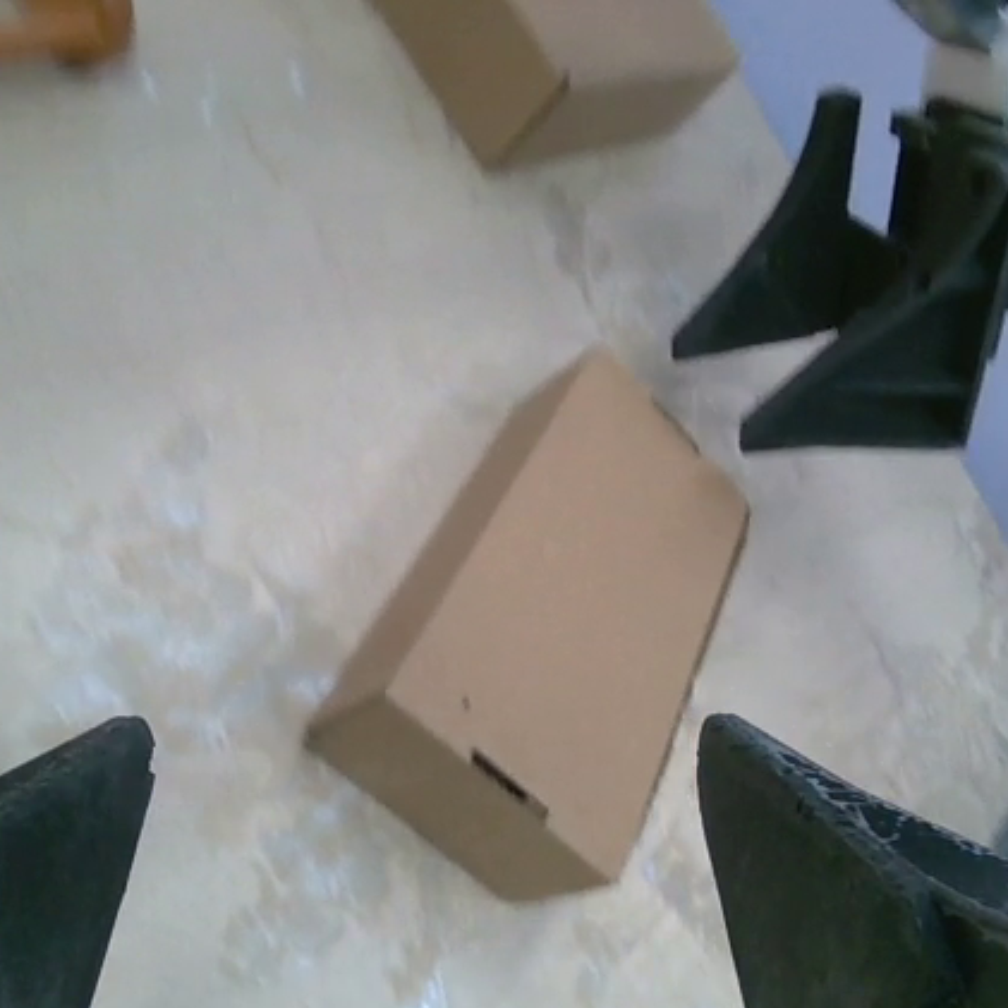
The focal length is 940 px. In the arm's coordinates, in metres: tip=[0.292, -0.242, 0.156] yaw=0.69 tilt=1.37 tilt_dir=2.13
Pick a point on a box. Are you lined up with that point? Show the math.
Box: at (506, 705)
Going straight down, the gripper lands at: (158, 883)
Offset right in the picture ≈ 0.078 m
Offset up in the picture ≈ 0.050 m
Picture right, in the arm's axes = (cos(yaw), sin(yaw)) = (cos(0.69), sin(0.69)) = (0.771, 0.637)
Picture up, in the arm's axes = (-sin(yaw), cos(yaw)) = (-0.637, 0.771)
Move = offset right × picture right + offset up × picture up = 0.078 × (0.771, 0.637) + 0.050 × (-0.637, 0.771) = (0.028, 0.088) m
Target = tip + move = (0.292, -0.242) + (0.028, 0.088) = (0.320, -0.154) m
Length of the move = √(0.028² + 0.088²) = 0.092 m
Lined up (within 0.02 m)? 0.092 ≥ 0.02, so no
